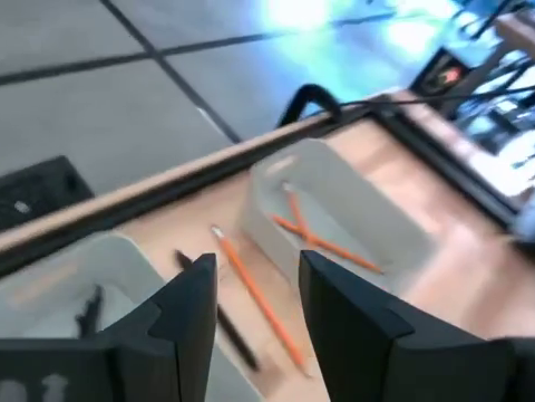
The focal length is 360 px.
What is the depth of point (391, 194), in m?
0.561
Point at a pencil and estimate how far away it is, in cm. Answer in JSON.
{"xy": [240, 268], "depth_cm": 40.0}
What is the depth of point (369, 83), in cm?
264.4
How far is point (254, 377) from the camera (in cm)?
33.7
